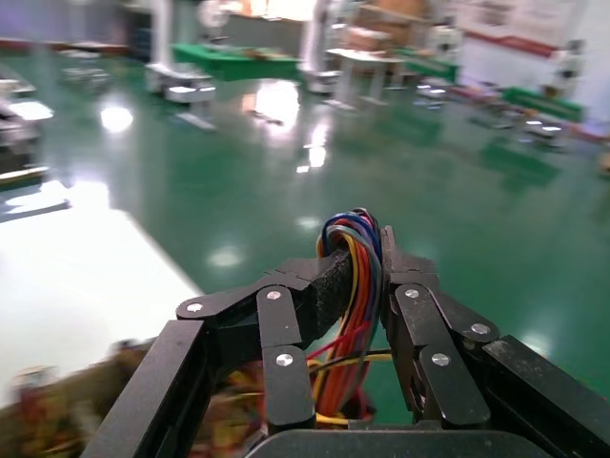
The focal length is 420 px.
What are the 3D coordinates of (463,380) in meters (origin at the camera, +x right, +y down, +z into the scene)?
(0.032, 0.031, 0.081)

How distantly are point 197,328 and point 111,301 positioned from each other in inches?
34.42

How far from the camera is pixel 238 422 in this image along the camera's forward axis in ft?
1.437

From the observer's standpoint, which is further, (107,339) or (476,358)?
(107,339)

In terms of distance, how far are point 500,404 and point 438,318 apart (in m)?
0.024

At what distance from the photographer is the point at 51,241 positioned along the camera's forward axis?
1.044 metres

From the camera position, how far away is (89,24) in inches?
171.68

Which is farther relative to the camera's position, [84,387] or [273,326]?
[84,387]

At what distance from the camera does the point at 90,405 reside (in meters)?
0.445

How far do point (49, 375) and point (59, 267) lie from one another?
24.54 inches

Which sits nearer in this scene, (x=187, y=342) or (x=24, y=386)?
(x=187, y=342)

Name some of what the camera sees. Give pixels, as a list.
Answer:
- wires [360, 285]

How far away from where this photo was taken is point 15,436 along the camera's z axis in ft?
1.357

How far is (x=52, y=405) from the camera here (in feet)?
1.328

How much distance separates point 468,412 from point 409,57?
19.164 feet

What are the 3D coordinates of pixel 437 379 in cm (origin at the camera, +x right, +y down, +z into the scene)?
(2.7, 3.0, 8.2)

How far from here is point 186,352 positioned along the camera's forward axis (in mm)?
95

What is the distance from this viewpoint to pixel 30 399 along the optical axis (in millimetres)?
393
